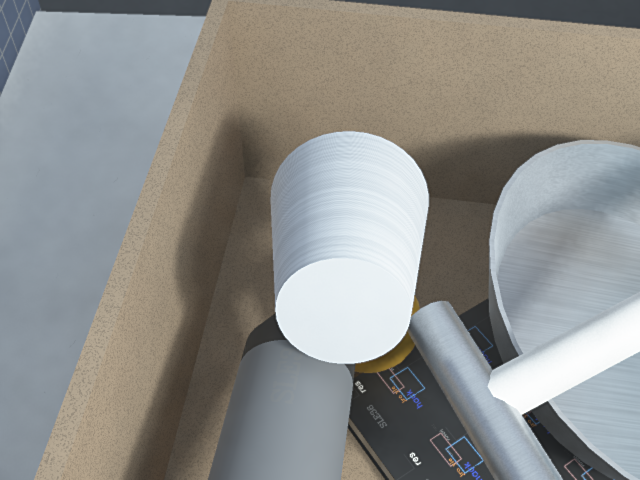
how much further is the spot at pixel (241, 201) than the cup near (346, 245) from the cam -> ~26.4 cm
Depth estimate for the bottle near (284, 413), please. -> ~36.7 cm
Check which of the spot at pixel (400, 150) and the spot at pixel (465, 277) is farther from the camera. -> The spot at pixel (465, 277)
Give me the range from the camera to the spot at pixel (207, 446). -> ~49.6 cm
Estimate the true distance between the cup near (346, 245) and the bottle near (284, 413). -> ~8.4 cm
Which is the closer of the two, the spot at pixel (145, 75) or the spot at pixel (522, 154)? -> The spot at pixel (522, 154)
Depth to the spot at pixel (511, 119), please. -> ~55.1 cm
